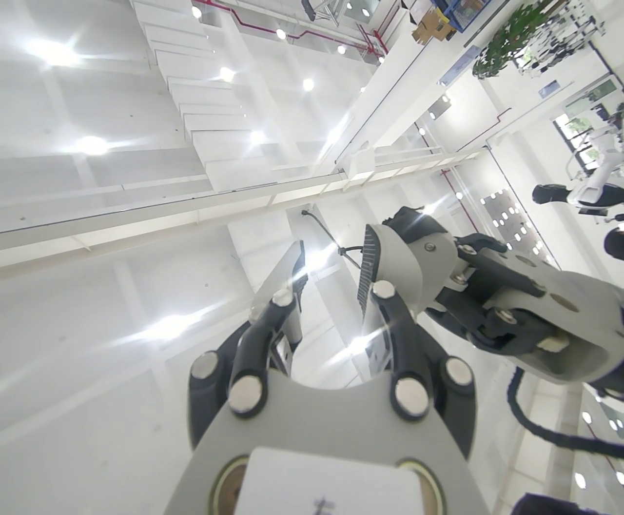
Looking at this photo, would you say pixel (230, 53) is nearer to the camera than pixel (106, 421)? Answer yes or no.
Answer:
No
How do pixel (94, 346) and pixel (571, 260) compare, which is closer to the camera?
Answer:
Pixel (94, 346)
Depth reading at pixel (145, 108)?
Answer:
3.82 metres
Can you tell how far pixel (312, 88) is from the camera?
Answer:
5.75 metres
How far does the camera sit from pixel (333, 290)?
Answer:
5.04 metres
